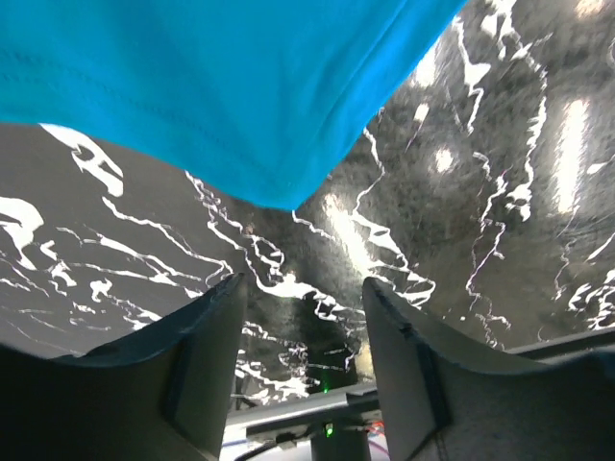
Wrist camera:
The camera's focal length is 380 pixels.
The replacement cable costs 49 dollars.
Estimate depth: the point at <143, 282>.
20.0 centimeters
Judging by depth only, is the point at <304, 210> nearer to the viewer than the point at <82, 111>?
no
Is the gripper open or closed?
The gripper is open.
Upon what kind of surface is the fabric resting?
It is resting on a dark, glossy surface with a white-veined, marble-like pattern.
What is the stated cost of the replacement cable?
49 dollars
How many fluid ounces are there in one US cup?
There are eight US fluid ounces in one US cup.
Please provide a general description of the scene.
A piece of bright blue fabric extends into view from the top of the photo, lying on a dark, glossy surface with white, marble-like veining. Two dark gripper fingers reach in from the bottom, and some cables and pale equipment are partly visible between and behind them.
